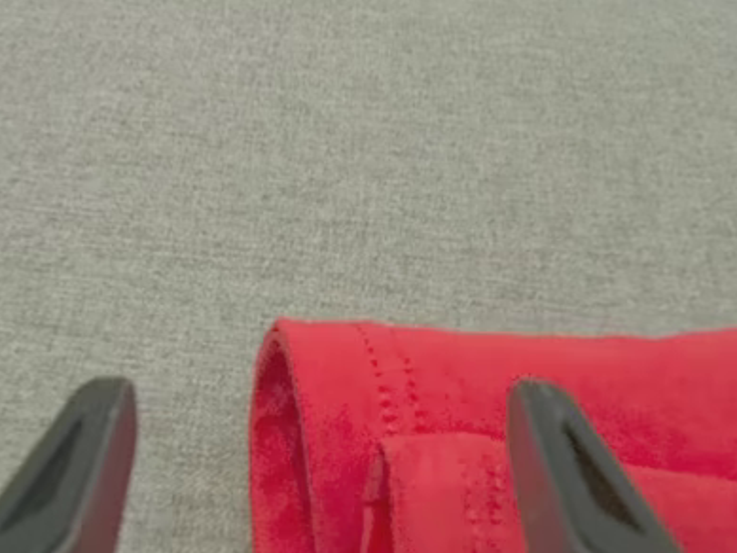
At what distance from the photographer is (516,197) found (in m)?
0.223

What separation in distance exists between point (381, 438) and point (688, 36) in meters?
0.217

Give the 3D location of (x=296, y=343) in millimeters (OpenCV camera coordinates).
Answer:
(-11, 11, 153)

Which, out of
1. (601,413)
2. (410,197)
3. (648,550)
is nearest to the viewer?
(648,550)

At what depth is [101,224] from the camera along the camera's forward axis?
0.654 ft

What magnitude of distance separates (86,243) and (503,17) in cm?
16.4

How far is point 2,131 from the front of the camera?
0.221 meters

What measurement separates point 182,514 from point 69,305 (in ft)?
0.177

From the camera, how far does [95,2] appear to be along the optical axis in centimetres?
27.8

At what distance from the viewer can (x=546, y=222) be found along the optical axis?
0.711 ft

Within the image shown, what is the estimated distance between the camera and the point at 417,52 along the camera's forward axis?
273 mm

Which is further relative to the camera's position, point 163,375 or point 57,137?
point 57,137

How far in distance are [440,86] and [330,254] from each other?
8.0 cm

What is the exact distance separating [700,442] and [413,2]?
18.5 centimetres

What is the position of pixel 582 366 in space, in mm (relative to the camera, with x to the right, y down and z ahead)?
(38, 16, 164)

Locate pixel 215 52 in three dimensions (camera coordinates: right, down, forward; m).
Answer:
(-0.042, -0.063, 0.260)

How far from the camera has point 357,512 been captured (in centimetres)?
13.4

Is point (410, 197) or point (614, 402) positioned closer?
point (614, 402)

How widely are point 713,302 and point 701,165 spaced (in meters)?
0.052

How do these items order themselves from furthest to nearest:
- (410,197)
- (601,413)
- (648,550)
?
(410,197) > (601,413) > (648,550)

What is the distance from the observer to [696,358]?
0.562 ft

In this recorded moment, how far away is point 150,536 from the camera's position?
14.6 centimetres

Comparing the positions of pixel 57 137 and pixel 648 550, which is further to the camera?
pixel 57 137
